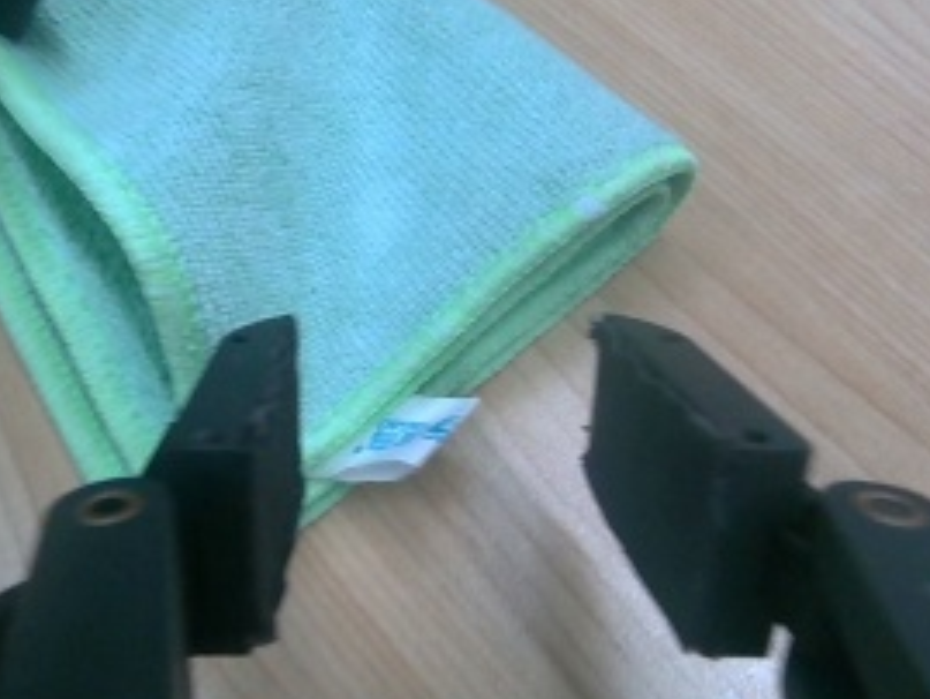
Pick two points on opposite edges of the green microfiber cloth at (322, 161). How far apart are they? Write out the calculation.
Physical size ≈ 14.0 cm
Opposite edges: (4, 321), (548, 49)
Size in pixels = sqrt((548 - 4)^2 + (321 - 49)^2) = 608 px
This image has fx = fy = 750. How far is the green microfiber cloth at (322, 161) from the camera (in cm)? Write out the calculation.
Distance = focal length * physical size / size in pixels = 750 * 14.0 / 608 = 17.3 cm
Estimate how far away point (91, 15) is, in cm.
16.7
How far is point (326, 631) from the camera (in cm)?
13.5
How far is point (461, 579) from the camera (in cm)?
13.5
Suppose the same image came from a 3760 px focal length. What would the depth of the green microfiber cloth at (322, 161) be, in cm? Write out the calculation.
Distance = focal length * physical size / size in pixels = 3760 * 14.0 / 608 = 86.6 cm
